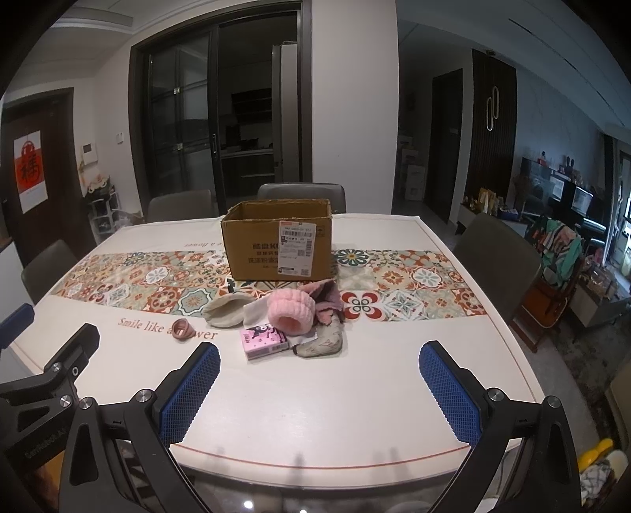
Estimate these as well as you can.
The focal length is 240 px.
Operator: how far apart the cardboard box @ (252, 227) and the floral cloth @ (382, 283)
Robot: Close to 30.6 cm.
Operator: will need to grip the cardboard box @ (252, 227), how wide is it
Robot: Maybe 22.7 cm.
Operator: How far does the cardboard box @ (252, 227) lie from the point of view of this shot?
Robot: 47.1 cm from the camera.
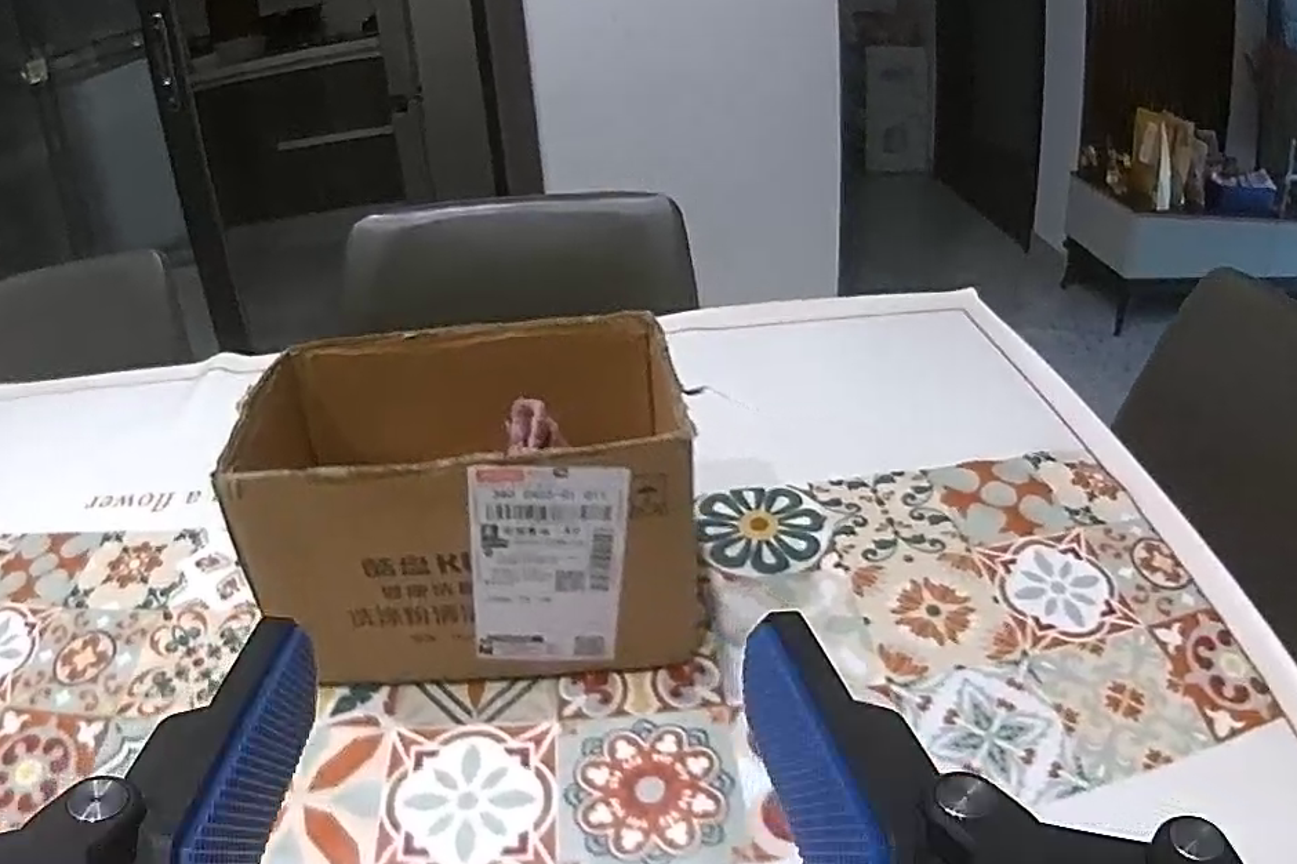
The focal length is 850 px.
Operator: how far apart the cardboard box @ (349, 490) and the patterned table runner @ (1001, 602)
Robot: Close to 38.0 cm.
Operator: How far does the patterned table runner lie from the point of view of this shot?
Robot: 44.5 cm from the camera.
